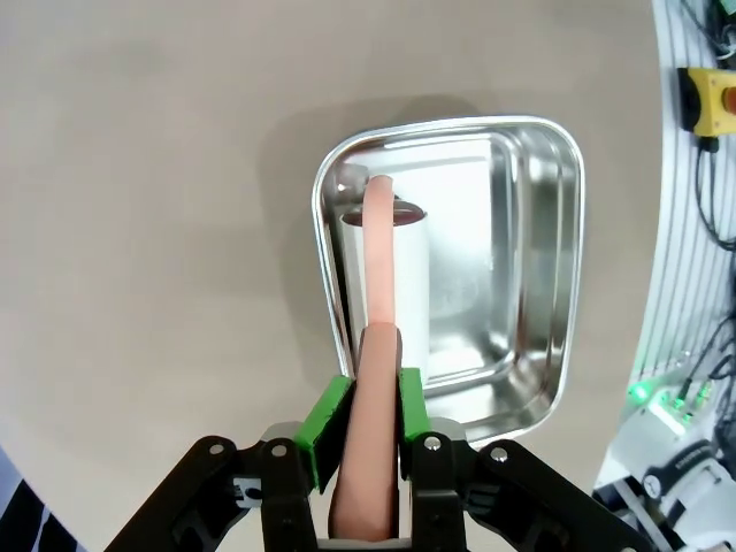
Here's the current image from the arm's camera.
Is it the arched salmon-pink handle seen at (378, 381) or the point at (413, 513) that's farther from the camera?
arched salmon-pink handle seen at (378, 381)

If you measured from the camera, how much farther would the point at (102, 336) be than the point at (332, 421)? Give it in centimetres. Digits only.
11.3

I'm trying to tell which is farther from the camera, the point at (572, 303) or the point at (626, 319).
point at (626, 319)

Estimate how far from the lens the point at (168, 499) is. Give it in centimetres. Digits only.
8.3

Estimate the distance between the camera and the point at (691, 464). Give it in centimetres. Digits only.
41.7

